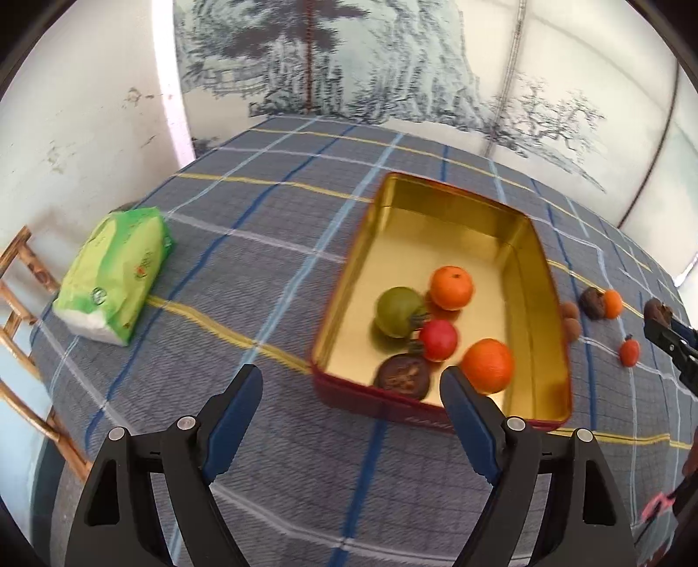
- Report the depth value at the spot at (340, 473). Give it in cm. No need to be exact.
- approx. 14 centimetres
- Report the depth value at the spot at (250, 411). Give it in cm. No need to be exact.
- approx. 9 centimetres
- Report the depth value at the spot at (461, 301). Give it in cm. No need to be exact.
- approx. 20 centimetres
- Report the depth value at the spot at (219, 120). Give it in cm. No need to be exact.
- approx. 66 centimetres
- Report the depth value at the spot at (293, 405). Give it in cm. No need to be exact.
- approx. 16 centimetres
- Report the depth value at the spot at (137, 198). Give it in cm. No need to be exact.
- approx. 69 centimetres
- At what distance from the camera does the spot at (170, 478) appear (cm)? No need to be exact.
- approx. 4 centimetres
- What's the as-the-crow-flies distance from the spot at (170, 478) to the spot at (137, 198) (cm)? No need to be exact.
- approx. 104 centimetres
